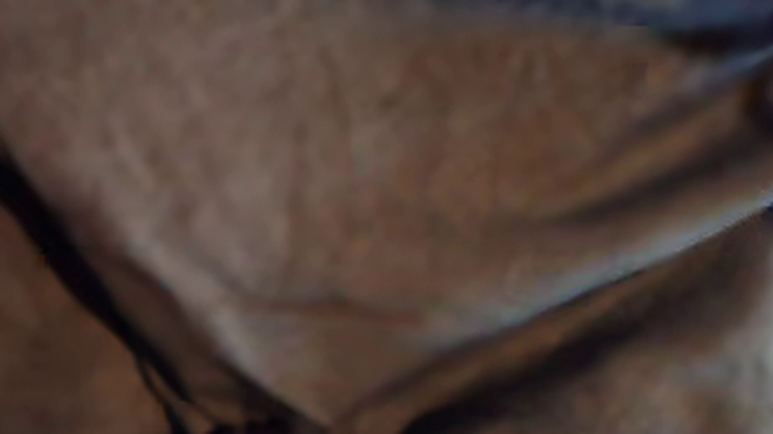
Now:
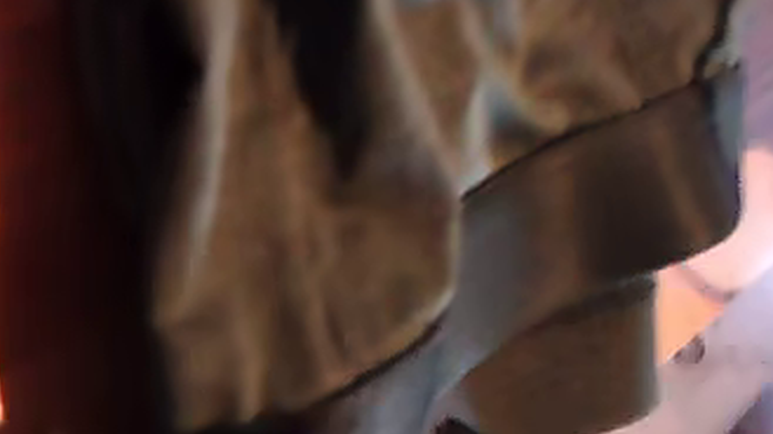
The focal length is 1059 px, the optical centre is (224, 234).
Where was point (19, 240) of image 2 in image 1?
out of view
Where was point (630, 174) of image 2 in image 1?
out of view
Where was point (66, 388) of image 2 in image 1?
out of view
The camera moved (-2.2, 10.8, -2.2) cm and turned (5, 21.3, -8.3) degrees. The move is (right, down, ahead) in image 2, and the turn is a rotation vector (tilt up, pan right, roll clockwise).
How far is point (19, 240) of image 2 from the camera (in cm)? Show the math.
In image 1: out of view, so can't triangulate
Depth ≈ 15.4 cm
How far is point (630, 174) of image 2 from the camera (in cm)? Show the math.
In image 1: out of view, so can't triangulate
Depth ≈ 23.1 cm
